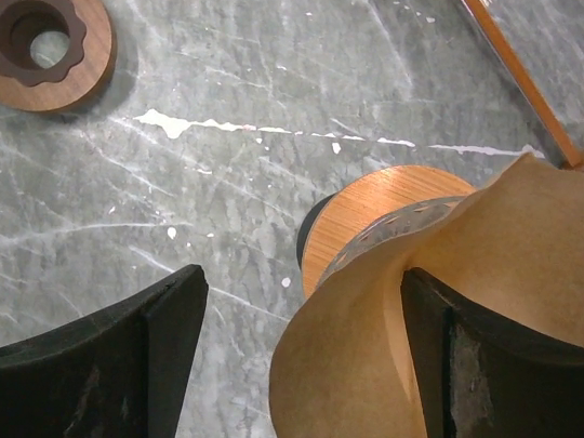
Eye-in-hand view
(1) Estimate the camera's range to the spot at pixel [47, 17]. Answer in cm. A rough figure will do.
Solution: 31 cm, roughly.
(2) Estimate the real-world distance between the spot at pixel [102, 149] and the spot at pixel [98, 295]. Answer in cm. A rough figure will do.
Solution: About 11 cm.
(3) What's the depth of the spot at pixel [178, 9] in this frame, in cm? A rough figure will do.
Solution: Somewhere near 33 cm.
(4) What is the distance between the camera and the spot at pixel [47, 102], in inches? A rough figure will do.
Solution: Roughly 12 in.
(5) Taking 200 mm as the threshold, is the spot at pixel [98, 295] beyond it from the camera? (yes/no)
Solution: yes
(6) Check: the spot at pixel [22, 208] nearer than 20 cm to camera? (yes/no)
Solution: no
